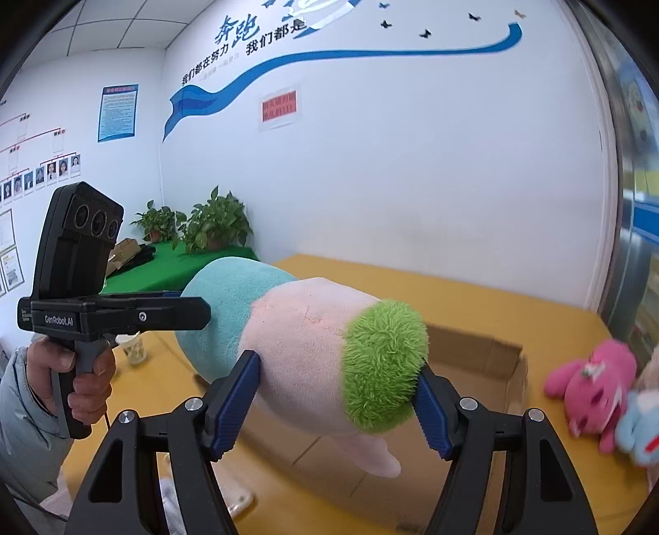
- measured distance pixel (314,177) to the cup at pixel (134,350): 938 mm
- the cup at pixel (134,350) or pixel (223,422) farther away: The cup at pixel (134,350)
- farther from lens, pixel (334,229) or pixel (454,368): Pixel (334,229)
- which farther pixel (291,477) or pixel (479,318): Pixel (479,318)
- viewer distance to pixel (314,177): 1030 mm
